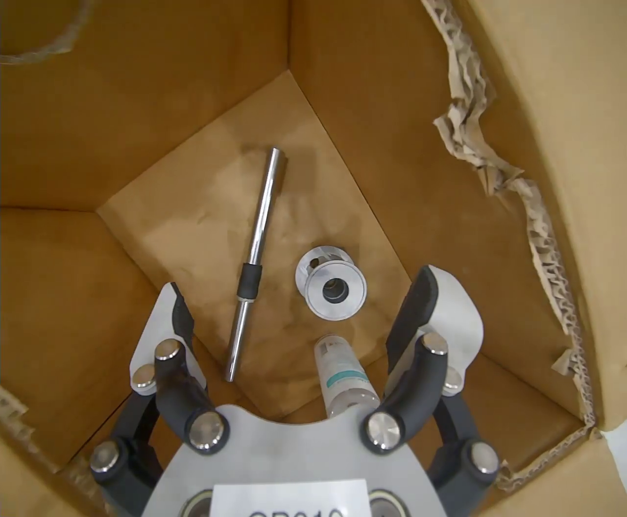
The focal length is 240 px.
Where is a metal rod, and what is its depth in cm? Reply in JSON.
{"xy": [275, 166], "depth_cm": 20.8}
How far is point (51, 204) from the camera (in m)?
0.17
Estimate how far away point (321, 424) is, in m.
0.06
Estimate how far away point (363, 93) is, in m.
0.13
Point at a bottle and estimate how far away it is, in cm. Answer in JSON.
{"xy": [345, 383], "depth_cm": 17.1}
